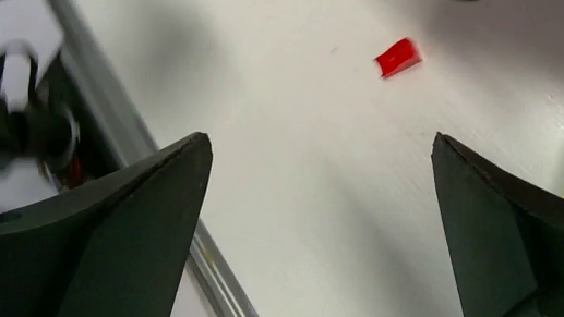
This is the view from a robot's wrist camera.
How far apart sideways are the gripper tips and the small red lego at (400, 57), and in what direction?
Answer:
Estimate: 50 mm right.
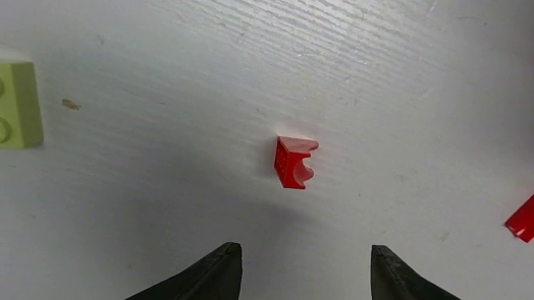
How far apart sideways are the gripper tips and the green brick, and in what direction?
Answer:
Estimate: 109 mm left.
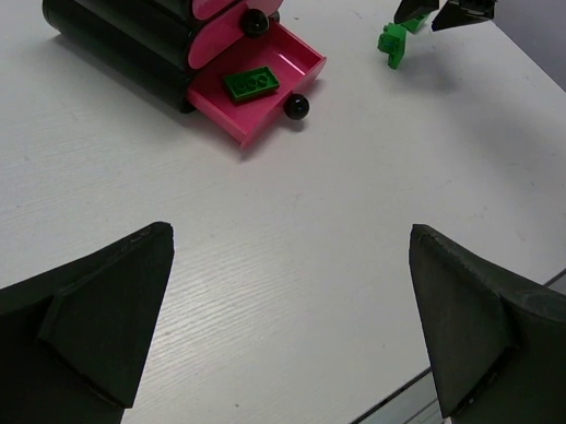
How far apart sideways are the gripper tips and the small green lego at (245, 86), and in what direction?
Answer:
Estimate: 66 mm left.
